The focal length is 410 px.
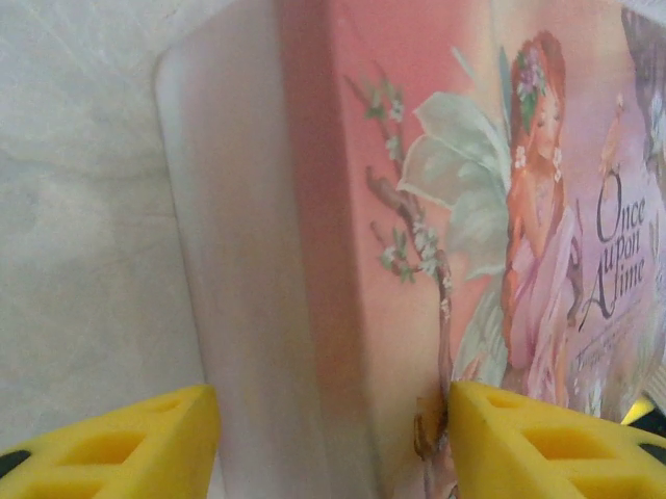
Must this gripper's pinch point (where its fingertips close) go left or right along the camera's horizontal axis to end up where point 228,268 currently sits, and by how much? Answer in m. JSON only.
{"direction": "left", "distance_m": 0.024}

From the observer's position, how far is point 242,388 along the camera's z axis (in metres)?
0.104

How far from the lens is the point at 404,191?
0.236 feet

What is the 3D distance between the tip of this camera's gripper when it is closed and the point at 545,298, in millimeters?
68

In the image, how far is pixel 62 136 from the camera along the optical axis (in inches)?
4.28

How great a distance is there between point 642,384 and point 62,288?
0.852 feet

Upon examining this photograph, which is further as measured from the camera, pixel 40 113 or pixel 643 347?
pixel 643 347

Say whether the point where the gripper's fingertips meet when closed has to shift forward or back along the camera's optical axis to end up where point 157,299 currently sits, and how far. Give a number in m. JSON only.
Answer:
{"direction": "forward", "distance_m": 0.037}

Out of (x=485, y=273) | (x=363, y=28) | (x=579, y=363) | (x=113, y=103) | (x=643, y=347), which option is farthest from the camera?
(x=643, y=347)

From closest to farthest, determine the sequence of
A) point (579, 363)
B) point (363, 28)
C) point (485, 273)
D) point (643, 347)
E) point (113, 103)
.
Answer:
point (363, 28), point (485, 273), point (113, 103), point (579, 363), point (643, 347)

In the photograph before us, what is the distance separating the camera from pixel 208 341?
0.402 ft

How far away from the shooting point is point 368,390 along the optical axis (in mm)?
72

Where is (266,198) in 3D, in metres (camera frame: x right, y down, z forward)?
(-0.011, -0.010, 0.076)

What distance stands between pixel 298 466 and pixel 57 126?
0.106 meters

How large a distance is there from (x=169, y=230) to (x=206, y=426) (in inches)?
2.65

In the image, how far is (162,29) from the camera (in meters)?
0.122

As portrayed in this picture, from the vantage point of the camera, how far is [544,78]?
0.099 metres

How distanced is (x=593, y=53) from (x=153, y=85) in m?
0.131

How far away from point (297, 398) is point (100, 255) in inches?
2.93

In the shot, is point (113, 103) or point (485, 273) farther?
point (113, 103)

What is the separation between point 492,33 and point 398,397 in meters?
0.075

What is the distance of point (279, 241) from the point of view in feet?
0.249

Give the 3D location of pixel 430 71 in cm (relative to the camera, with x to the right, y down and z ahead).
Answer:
(1.8, -3.2, 7.3)

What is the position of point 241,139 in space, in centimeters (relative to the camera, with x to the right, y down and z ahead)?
(-1.6, -2.1, 7.8)

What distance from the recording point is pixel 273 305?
8.2 centimetres

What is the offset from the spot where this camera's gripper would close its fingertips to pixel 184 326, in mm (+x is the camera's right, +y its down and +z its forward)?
(-48, -10, 43)

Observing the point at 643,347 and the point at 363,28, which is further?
the point at 643,347
